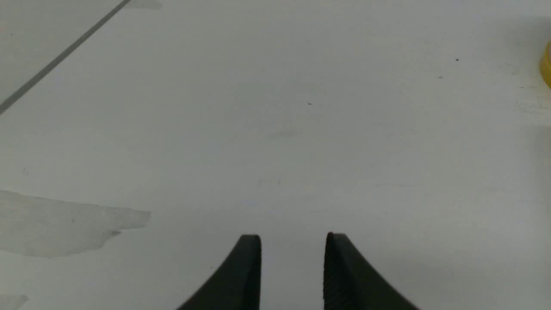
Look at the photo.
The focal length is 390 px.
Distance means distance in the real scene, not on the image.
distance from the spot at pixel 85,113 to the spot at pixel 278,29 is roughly 24.0 cm
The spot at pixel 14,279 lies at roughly 22.9 cm from the camera.
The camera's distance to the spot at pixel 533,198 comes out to 28.1 cm.
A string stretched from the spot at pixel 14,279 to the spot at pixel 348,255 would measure 22.1 cm.
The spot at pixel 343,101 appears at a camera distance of 36.3 cm.
